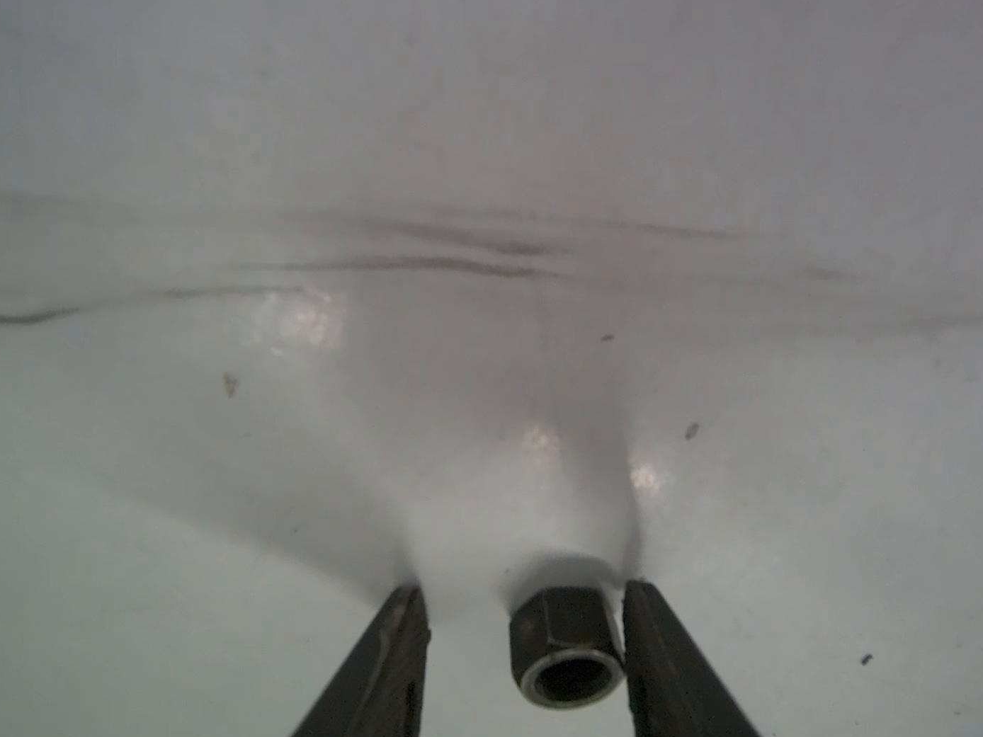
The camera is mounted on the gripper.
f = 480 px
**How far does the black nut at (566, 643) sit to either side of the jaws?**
11 millimeters right

